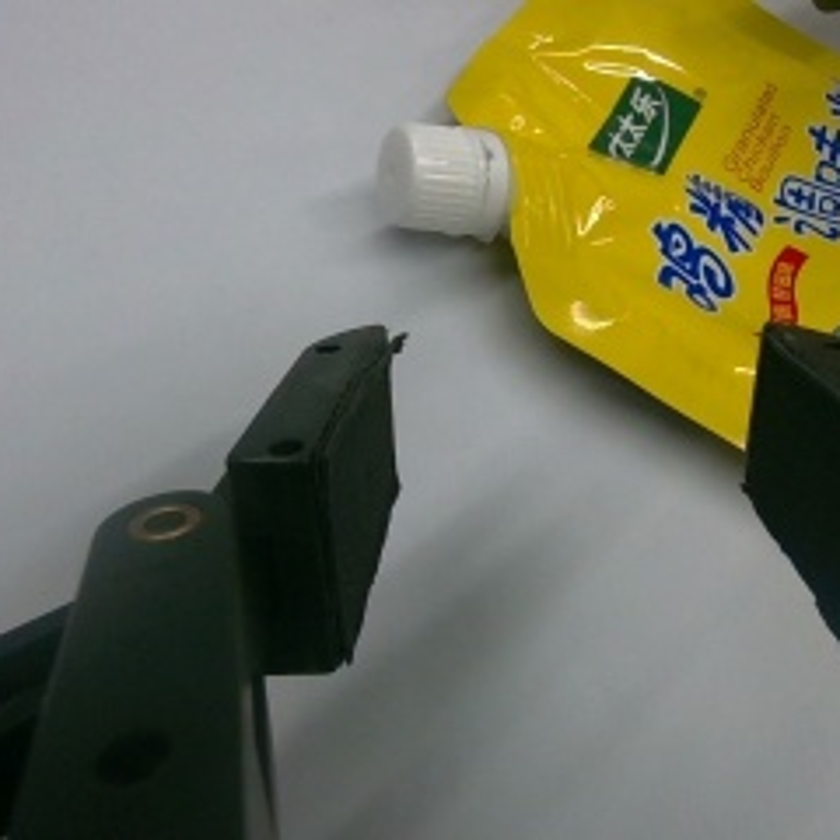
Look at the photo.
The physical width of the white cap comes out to one inch.
